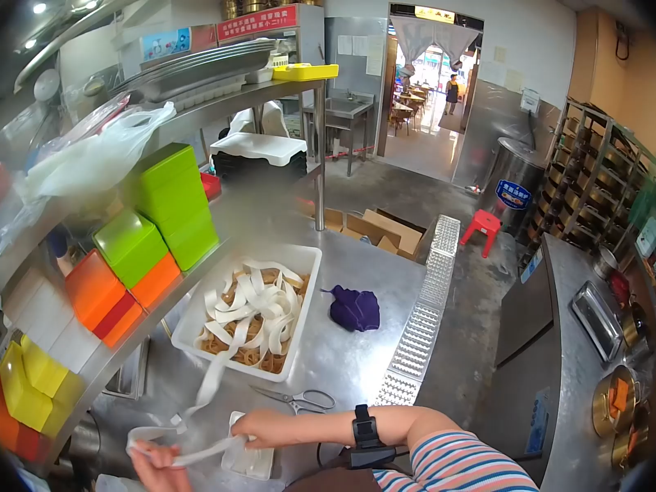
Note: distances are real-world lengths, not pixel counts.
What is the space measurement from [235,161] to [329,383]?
659mm

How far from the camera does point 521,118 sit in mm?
1900

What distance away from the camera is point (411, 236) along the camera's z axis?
1658mm

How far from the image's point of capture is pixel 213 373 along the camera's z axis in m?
0.431

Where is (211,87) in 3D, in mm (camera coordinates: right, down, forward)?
(-220, -298, 372)

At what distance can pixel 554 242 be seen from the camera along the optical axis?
3.170 ft

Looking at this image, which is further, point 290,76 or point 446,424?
point 290,76

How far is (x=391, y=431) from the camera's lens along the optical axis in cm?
29.6

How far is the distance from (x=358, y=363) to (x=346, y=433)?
13.07 inches

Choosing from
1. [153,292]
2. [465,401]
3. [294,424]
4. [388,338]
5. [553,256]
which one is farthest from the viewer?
[465,401]

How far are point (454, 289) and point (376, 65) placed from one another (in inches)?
97.00

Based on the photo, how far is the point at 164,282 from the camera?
0.425 m

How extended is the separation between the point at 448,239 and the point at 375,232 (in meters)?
0.914

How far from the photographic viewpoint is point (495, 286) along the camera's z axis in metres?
1.823

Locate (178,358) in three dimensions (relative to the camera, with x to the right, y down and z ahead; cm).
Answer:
(-45.5, 34.2, 61.3)

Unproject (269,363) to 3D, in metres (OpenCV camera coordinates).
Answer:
(-0.149, 0.301, 0.589)

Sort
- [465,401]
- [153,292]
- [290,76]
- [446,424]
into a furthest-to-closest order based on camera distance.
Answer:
[465,401]
[290,76]
[153,292]
[446,424]

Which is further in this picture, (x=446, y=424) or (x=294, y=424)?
(x=294, y=424)

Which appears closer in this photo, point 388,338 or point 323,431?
point 323,431

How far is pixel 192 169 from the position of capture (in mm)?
393

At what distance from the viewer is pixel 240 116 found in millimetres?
734

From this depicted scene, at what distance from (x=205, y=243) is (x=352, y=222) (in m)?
1.346

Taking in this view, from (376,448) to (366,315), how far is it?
16.99 inches
